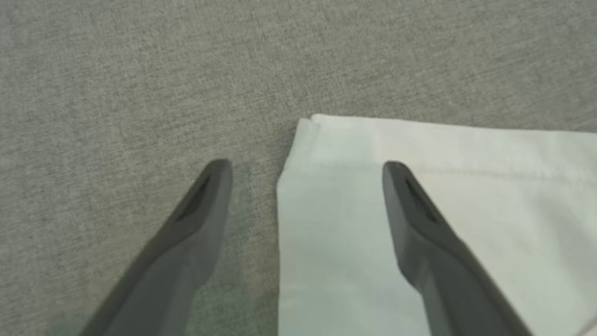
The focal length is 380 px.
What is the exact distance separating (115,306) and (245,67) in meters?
0.097

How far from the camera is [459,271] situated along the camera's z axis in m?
0.072

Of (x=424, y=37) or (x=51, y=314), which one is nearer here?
(x=51, y=314)

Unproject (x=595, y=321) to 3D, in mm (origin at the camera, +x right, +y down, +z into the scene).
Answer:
(100, 52, 125)

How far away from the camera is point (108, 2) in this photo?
142 mm

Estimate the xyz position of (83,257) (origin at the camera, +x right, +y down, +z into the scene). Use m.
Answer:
(-0.071, 0.029, 0.123)

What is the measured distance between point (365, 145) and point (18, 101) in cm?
12.6

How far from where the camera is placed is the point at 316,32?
0.142m

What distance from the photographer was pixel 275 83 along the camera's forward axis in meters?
0.137

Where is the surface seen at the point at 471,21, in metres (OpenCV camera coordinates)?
(0.069, -0.058, 0.145)

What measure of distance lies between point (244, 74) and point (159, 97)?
3.2 centimetres

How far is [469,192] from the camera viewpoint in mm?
132

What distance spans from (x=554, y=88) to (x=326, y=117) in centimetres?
9.0

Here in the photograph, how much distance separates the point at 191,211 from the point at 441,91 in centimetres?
10.2

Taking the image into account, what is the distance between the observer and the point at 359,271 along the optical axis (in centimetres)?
12.8

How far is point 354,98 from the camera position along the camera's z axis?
137 millimetres

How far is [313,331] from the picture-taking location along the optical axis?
12.4 cm

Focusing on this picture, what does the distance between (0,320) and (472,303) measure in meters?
0.140

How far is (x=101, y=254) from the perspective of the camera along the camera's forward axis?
123mm

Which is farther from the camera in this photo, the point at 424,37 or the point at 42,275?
the point at 424,37
